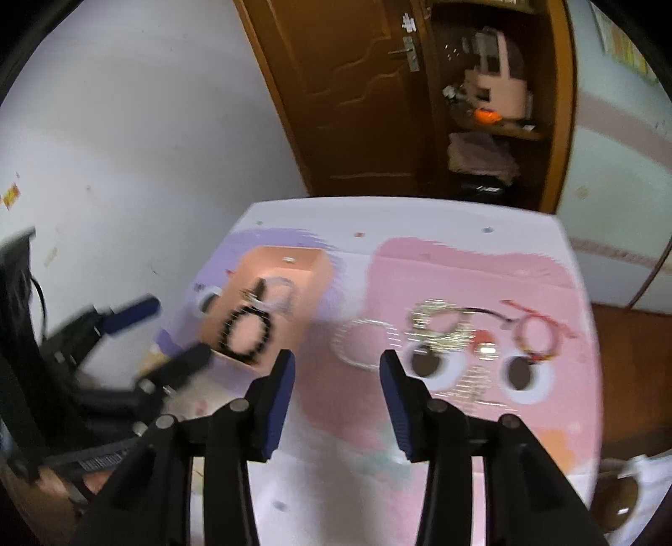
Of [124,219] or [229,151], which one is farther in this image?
[229,151]

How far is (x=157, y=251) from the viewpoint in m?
0.760

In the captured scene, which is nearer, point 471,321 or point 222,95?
point 471,321

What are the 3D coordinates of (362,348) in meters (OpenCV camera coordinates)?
(0.029, 0.067, 0.289)

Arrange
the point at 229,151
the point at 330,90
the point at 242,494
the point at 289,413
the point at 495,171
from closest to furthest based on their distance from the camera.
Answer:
the point at 242,494
the point at 289,413
the point at 495,171
the point at 229,151
the point at 330,90

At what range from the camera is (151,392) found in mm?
95

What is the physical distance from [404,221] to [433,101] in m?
1.025

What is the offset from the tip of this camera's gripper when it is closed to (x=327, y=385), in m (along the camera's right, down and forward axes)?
(-0.011, 0.069, 0.140)

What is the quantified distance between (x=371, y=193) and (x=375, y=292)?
1385 millimetres

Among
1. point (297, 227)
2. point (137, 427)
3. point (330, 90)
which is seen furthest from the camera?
point (330, 90)

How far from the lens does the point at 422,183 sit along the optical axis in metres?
1.371

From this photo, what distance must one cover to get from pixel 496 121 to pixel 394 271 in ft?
2.098

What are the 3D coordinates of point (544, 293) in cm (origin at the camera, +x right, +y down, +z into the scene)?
(27.8, 0.6, 26.2)

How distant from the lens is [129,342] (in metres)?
0.670

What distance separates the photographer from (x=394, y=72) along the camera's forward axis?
0.890 metres

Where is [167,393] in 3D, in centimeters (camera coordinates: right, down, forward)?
(-8.8, 5.4, 10.4)

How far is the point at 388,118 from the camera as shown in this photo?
1.114 m

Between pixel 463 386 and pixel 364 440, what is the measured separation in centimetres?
11.5

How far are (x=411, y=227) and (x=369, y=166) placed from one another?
1.187 m

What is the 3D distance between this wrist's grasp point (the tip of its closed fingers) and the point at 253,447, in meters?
0.073

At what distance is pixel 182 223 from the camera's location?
2.782 feet

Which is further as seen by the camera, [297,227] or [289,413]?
[297,227]

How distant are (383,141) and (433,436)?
1476 mm

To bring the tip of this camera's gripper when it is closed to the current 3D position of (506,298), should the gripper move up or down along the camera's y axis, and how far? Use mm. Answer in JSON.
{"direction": "up", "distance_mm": 25}

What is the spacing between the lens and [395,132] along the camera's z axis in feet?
3.835

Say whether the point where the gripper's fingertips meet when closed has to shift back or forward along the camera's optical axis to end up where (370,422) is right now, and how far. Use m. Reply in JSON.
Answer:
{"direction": "forward", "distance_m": 0.103}

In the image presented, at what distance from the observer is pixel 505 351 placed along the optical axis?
0.780ft
